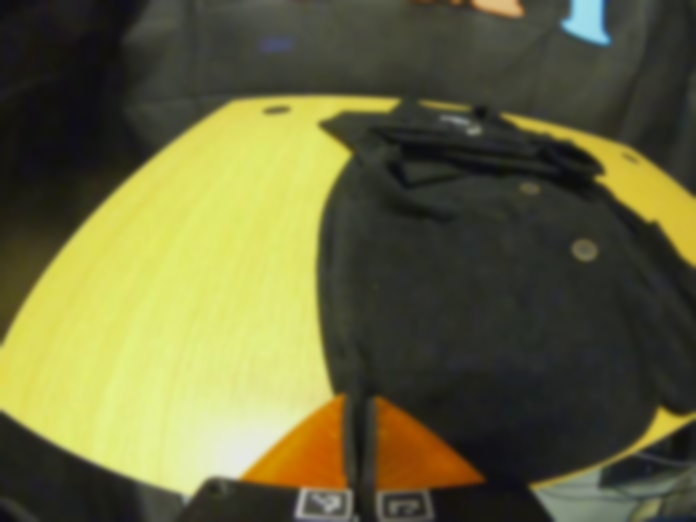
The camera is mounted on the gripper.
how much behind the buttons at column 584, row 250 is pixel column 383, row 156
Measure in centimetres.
6.6 cm
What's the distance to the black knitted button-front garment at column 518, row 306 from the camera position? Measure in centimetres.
19.0 cm
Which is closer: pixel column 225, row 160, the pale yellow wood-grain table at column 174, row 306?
The pale yellow wood-grain table at column 174, row 306
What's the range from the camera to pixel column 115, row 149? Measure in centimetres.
72.1 cm
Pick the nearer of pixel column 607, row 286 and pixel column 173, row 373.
Pixel column 173, row 373
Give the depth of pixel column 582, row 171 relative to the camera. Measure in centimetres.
30.0 cm
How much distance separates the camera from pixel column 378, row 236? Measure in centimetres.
24.4 cm
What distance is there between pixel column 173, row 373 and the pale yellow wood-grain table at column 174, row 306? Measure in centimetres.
5.6 cm
